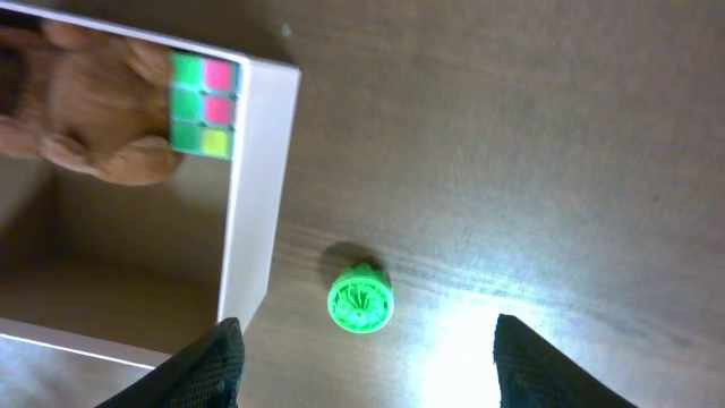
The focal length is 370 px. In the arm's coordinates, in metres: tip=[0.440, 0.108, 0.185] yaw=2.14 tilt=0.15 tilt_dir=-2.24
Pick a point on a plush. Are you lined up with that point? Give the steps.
Plush: pixel (84, 77)
Where the gripper would land: (373, 177)
Offset right in the picture ≈ -0.157 m
Offset up in the picture ≈ 0.068 m
Picture right, in the arm's axes = (cos(yaw), sin(yaw)) = (cos(2.14), sin(2.14)) = (-0.539, 0.842)
Picture up, in the arm's axes = (-sin(yaw), cos(yaw)) = (-0.842, -0.539)
Move = offset right × picture right + offset up × picture up = -0.157 × (-0.539, 0.842) + 0.068 × (-0.842, -0.539) = (0.027, -0.169) m
Goal = tip + move = (0.440, 0.108) + (0.027, -0.169) = (0.467, -0.061) m
Distance to move = √(0.027² + (-0.169)²) = 0.171 m
Lined up (within 0.02 m)? 0.171 ≥ 0.02, so no
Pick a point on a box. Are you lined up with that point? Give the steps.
Box: pixel (134, 262)
Where the gripper would land: (373, 177)
Offset right in the picture ≈ -0.204 m
Offset up in the picture ≈ -0.080 m
Picture right, in the arm's axes = (cos(yaw), sin(yaw)) = (cos(2.14), sin(2.14)) = (-0.539, 0.842)
Picture up, in the arm's axes = (-sin(yaw), cos(yaw)) = (-0.842, -0.539)
Move = offset right × picture right + offset up × picture up = -0.204 × (-0.539, 0.842) + (-0.080) × (-0.842, -0.539) = (0.177, -0.129) m
Goal = tip + move = (0.440, 0.108) + (0.177, -0.129) = (0.617, -0.021) m
Distance to move = √(0.177² + (-0.129)²) = 0.219 m
Lined up (within 0.02 m)? 0.219 ≥ 0.02, so no
